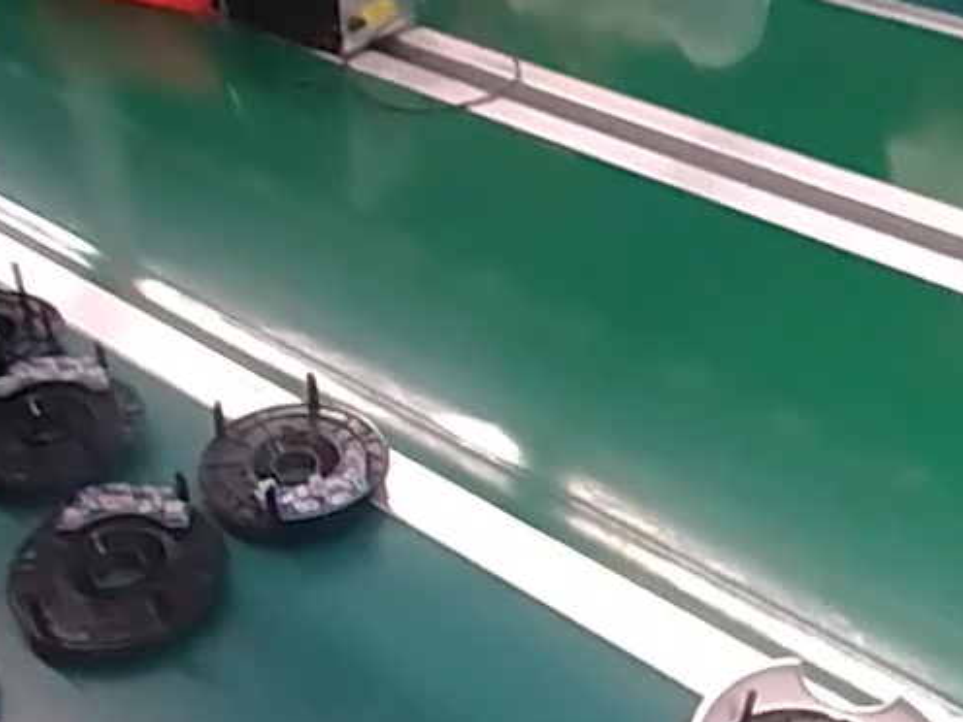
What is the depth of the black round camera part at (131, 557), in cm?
56.3
